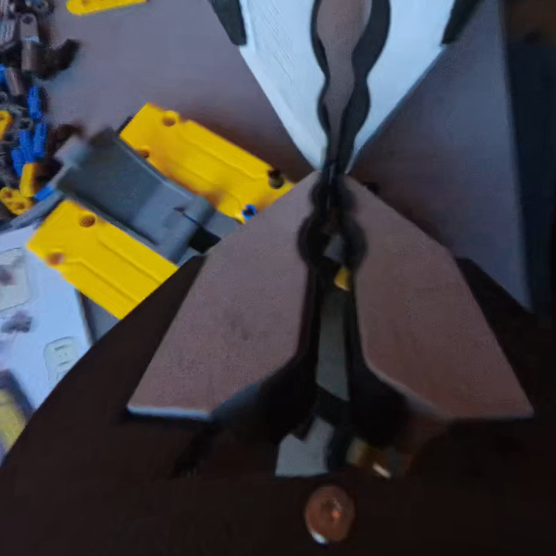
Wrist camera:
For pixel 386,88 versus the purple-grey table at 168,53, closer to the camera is pixel 386,88.
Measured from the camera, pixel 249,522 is 5.5 cm away.
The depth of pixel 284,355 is 7.6 cm.
